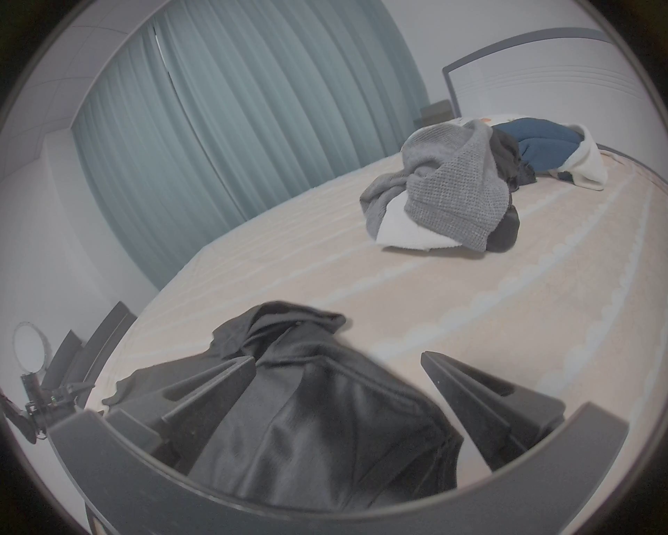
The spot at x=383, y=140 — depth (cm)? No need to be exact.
Approx. 115 centimeters.
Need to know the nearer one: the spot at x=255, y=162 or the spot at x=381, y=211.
The spot at x=381, y=211.
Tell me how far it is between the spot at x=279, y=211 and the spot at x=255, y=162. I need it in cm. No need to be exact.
Approx. 70 centimeters.
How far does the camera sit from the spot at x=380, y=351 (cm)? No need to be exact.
Approx. 12 centimeters.
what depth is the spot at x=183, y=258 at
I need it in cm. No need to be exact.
Approx. 150 centimeters.
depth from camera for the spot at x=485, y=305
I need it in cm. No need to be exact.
Approx. 11 centimeters.
